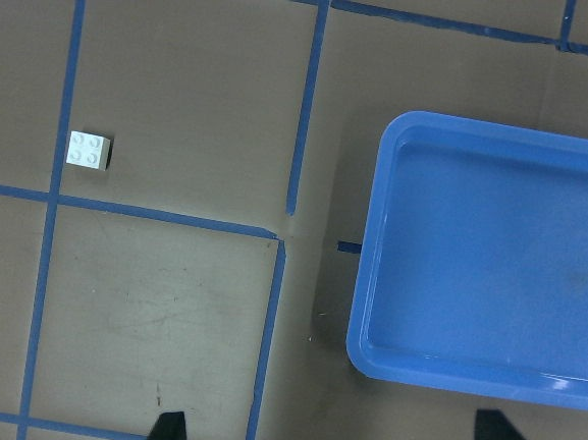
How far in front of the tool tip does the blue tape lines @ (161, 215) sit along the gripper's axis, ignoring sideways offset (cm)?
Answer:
The fingertips would come level with the blue tape lines @ (161, 215) after a forward move of 33.6 cm.
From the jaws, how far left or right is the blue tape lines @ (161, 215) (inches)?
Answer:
Relative to the jaws, the side-to-side position of the blue tape lines @ (161, 215) is 6.0 in left.
